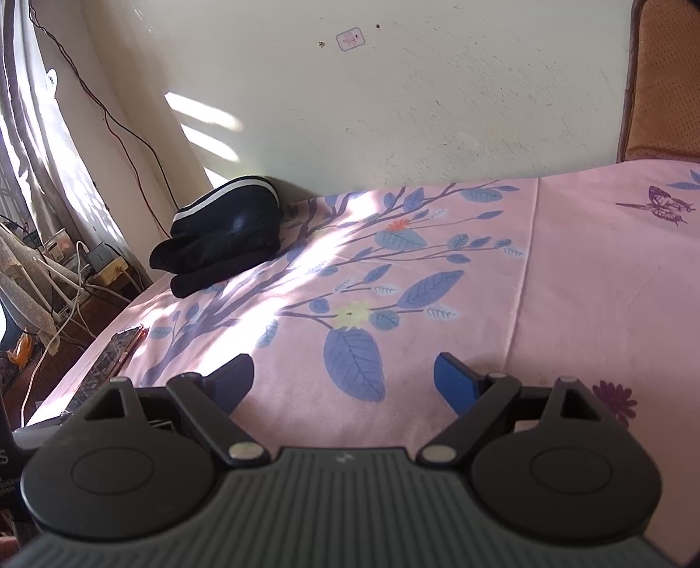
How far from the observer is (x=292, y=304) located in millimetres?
277

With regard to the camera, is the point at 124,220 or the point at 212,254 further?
the point at 124,220

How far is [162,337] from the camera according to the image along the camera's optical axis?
32.7 cm

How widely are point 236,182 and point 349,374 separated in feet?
1.318

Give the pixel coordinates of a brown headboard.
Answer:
(661, 83)

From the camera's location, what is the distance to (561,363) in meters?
0.128

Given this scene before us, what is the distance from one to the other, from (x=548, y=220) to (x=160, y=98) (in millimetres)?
667

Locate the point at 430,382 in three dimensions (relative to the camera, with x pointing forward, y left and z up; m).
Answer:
(0.157, -0.044, -0.052)

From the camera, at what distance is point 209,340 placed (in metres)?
0.277

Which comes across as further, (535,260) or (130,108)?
(130,108)

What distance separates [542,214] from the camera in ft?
0.799

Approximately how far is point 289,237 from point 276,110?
190mm

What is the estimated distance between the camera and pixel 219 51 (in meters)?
0.386

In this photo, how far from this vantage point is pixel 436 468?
0.054m

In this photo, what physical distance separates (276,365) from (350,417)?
7.8cm

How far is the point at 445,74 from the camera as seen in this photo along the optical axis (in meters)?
0.292

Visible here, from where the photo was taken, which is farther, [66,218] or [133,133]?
[66,218]

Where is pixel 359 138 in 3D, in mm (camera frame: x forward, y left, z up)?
(398, -22, 184)
